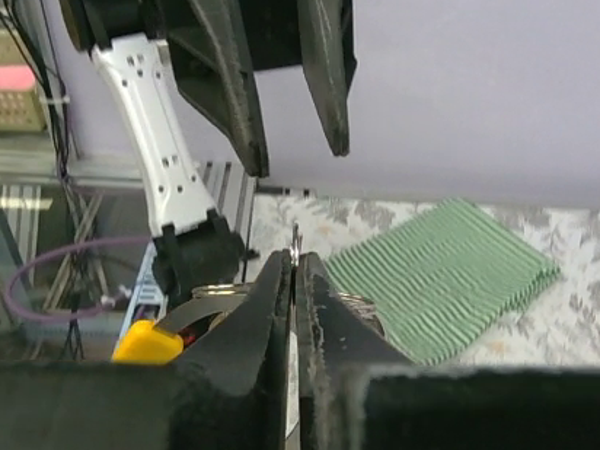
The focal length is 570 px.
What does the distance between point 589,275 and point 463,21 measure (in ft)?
1.235

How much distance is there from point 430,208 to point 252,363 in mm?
777

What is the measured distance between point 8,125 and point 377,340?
0.989 meters

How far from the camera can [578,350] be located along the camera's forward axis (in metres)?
0.667

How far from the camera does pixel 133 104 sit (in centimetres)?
54.0

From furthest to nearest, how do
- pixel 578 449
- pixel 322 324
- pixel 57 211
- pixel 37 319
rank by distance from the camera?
pixel 57 211 > pixel 37 319 > pixel 322 324 > pixel 578 449

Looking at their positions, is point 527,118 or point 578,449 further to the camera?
point 527,118

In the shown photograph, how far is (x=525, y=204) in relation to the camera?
2.911 ft

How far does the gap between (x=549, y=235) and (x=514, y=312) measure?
0.568 feet

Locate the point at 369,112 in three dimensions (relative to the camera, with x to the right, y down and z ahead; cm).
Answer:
(10.2, -16.6, 83.3)

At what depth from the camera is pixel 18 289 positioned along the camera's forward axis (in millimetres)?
700

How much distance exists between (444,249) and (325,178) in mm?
240

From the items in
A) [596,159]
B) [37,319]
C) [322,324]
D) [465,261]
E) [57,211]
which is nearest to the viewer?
[322,324]

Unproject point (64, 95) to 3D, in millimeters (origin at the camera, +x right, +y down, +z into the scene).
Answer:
(-340, -188, 811)

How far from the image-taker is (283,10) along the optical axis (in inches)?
8.86

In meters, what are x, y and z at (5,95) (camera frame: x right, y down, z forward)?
(-0.473, -0.208, 0.898)

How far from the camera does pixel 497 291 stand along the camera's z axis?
2.315ft

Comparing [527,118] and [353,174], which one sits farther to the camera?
[353,174]

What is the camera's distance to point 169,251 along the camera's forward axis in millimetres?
552

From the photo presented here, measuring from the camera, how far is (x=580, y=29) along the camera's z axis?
740 mm

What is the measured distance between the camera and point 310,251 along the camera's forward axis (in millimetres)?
767

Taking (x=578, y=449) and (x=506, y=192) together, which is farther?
(x=506, y=192)

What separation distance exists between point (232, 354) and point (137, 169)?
83.4cm
